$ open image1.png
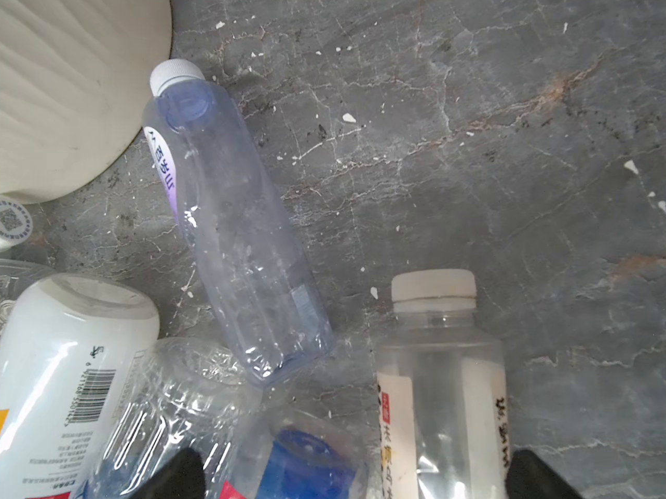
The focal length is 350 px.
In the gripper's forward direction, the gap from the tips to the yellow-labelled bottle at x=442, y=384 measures 0.04 m.
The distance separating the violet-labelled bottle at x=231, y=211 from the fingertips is 0.13 m.
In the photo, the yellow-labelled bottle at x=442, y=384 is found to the right of the gripper.
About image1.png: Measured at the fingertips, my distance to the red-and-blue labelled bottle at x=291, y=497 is 0.06 m.
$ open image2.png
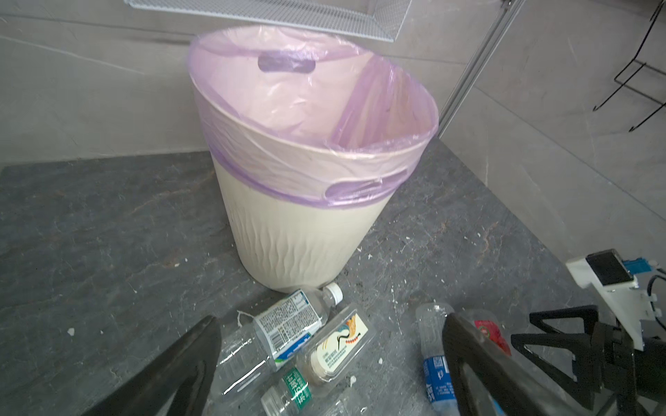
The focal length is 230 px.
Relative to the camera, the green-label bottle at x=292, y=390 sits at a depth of 0.28 m.
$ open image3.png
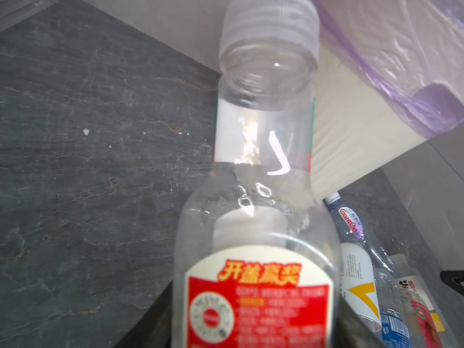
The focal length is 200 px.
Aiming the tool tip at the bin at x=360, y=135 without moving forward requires 0.13 m right and 0.02 m up.
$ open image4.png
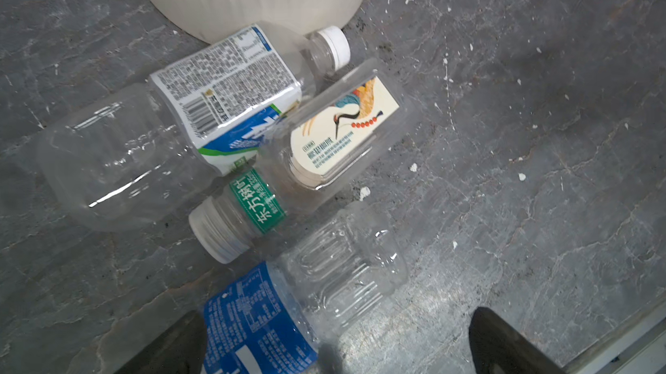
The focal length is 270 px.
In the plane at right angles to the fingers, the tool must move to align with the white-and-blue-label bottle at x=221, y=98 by 0.07 m left and 0.05 m up.
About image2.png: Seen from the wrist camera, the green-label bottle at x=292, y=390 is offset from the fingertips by 0.05 m left.
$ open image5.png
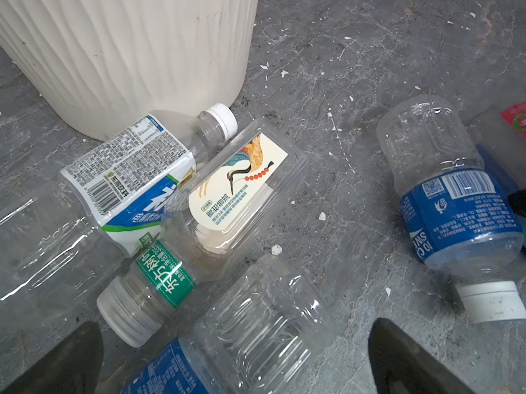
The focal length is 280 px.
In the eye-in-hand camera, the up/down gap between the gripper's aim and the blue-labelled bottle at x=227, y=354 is 0.05 m down.
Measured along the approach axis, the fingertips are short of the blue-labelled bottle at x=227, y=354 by 0.03 m.
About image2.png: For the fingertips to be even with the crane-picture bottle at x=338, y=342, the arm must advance 0.13 m.
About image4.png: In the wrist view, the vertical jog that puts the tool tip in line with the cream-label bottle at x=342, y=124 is 0.04 m up.
